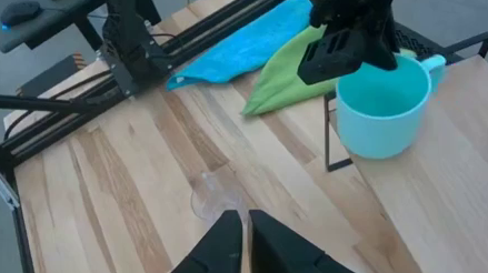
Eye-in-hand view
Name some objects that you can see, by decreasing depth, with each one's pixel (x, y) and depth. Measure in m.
black computer mouse: [17, 13], 0.986 m
clear plastic cup: [211, 195], 0.623 m
turquoise mug: [379, 111], 0.416 m

